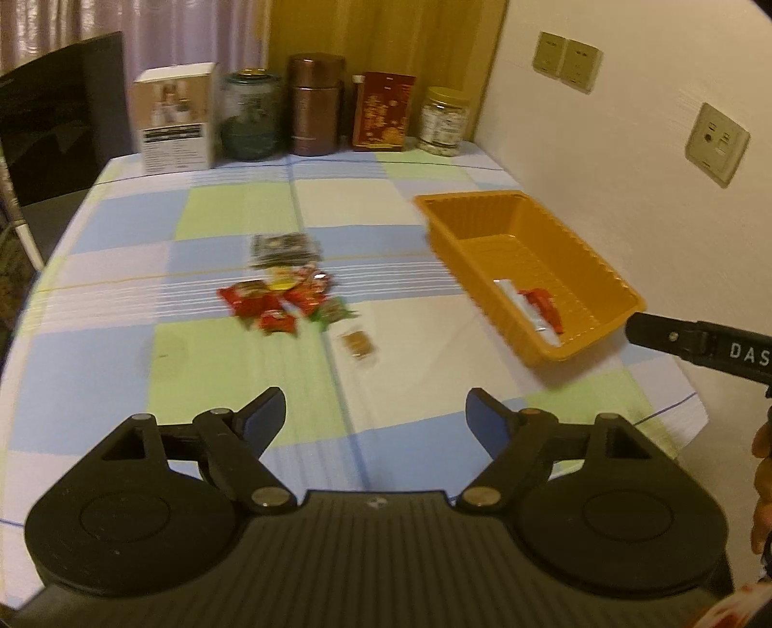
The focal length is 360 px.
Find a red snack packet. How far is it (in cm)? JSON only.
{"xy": [271, 319], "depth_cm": 34.3}
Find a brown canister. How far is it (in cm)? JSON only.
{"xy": [314, 75], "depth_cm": 53.8}
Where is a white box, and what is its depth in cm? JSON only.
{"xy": [172, 101], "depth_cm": 45.3}
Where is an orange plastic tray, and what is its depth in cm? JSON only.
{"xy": [486, 236], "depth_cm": 51.8}
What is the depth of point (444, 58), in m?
0.649
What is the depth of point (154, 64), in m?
1.014
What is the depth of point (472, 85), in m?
0.711
